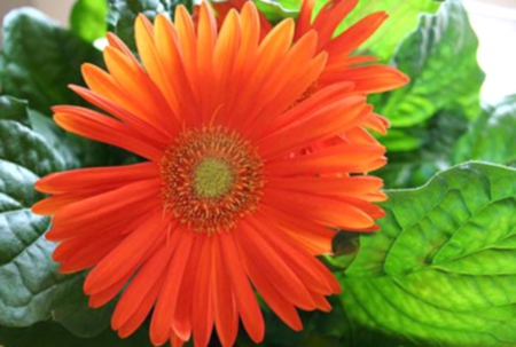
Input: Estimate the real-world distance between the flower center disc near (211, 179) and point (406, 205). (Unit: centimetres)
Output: 5.6cm
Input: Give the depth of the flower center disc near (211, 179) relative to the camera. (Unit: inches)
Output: 13.6in
